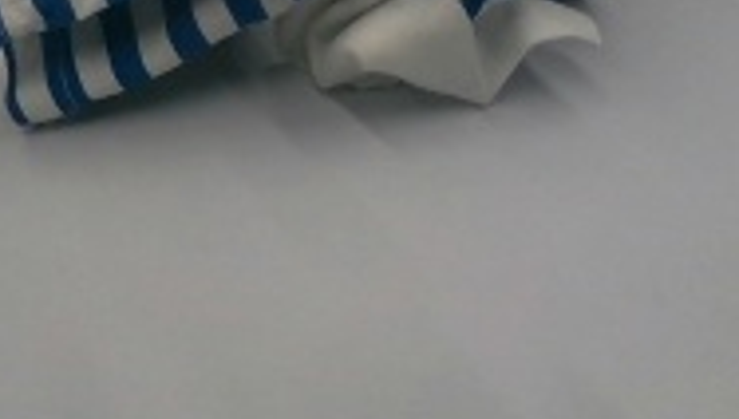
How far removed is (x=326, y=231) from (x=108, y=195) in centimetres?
5.6

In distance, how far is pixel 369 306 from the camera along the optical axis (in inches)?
7.55

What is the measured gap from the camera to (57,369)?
0.554 feet

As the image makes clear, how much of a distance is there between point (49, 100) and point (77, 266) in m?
0.059

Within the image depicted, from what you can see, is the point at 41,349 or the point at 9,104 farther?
the point at 9,104

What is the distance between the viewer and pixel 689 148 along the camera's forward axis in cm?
25.2

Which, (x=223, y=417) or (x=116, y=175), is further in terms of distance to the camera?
(x=116, y=175)

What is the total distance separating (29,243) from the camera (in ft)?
0.641

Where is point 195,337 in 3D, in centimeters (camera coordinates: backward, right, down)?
(-18.0, -3.7, 2.7)

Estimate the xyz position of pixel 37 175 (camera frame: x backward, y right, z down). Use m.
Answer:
(-0.214, -0.086, -0.009)

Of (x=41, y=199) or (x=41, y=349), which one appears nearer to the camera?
(x=41, y=349)

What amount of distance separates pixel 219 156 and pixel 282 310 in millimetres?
58

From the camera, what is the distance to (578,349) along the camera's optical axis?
189mm

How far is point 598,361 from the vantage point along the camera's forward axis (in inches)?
7.36

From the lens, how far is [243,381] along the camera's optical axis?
17.2 centimetres

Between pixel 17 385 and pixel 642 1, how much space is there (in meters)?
0.252

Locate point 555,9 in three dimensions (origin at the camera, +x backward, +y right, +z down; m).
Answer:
(-0.259, 0.053, -0.058)

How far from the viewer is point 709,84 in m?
0.279

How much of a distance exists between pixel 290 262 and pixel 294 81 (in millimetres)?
79

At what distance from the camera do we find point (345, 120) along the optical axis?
24.6 cm

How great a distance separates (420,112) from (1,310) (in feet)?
0.423
